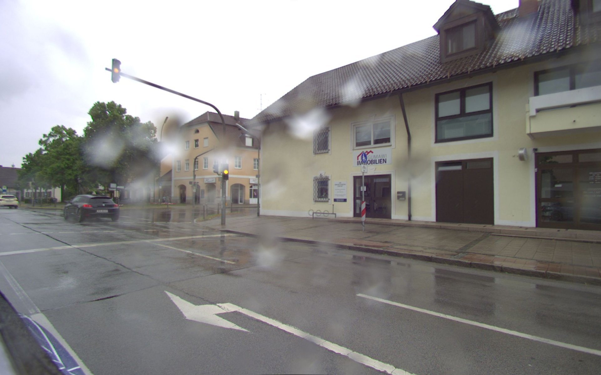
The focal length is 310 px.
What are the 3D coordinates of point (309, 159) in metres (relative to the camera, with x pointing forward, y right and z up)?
(18.55, 0.79, 1.55)

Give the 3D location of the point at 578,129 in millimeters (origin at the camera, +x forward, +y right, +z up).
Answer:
(9967, 9022, 1772)

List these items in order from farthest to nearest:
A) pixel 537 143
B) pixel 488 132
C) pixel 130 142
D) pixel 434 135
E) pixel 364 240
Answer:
pixel 130 142 → pixel 434 135 → pixel 488 132 → pixel 537 143 → pixel 364 240

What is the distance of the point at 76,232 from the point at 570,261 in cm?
1745

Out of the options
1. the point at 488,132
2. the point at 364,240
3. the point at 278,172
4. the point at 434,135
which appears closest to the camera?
the point at 364,240

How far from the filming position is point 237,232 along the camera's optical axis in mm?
12696

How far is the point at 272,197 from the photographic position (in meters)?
20.6

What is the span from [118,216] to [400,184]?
14.1m

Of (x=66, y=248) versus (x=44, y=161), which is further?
(x=44, y=161)

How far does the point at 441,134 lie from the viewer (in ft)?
44.4

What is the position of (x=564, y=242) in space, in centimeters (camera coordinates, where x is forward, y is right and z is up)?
(926, 798, -163)

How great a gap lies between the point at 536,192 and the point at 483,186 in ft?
5.64

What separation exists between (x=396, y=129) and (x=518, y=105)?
4803 mm

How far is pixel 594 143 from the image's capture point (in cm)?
1019

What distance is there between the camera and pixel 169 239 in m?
10.5

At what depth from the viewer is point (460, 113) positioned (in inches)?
514

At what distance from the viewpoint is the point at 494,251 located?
12.0 m

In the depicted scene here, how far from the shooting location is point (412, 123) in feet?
47.0

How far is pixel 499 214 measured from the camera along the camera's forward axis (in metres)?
11.9

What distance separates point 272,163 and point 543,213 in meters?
14.3

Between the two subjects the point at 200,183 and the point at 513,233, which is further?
the point at 200,183

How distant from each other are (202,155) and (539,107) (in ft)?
133

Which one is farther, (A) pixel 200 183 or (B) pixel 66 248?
(A) pixel 200 183
